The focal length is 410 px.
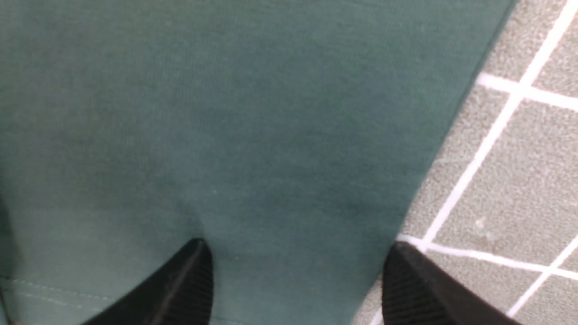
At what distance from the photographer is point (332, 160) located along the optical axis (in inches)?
3.83

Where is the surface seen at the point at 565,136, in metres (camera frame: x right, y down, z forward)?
(0.062, -0.007, 0.093)

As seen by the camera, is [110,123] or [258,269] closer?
[110,123]

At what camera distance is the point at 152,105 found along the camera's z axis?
0.091m

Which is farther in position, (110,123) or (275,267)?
(275,267)

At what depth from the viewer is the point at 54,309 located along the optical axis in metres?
0.133

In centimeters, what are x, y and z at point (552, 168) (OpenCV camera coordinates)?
(6.2, 0.0, 9.8)

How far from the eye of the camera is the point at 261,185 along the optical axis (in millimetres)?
102

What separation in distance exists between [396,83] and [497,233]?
5.4cm

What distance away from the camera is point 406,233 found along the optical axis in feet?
0.365

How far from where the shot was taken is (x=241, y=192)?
10.3 cm

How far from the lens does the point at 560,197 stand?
0.102m

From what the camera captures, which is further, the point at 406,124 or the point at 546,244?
the point at 546,244

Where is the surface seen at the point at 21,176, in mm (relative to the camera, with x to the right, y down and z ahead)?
(-68, 2, 103)

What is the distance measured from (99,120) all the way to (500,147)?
9.2 cm

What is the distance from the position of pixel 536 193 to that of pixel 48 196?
12.4 cm

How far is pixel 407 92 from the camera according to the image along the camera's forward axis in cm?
8.7

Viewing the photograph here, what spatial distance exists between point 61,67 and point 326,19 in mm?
57

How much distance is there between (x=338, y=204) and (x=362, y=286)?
3.3 centimetres

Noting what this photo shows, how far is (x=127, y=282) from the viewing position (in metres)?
0.124

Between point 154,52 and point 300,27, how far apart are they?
0.031 m
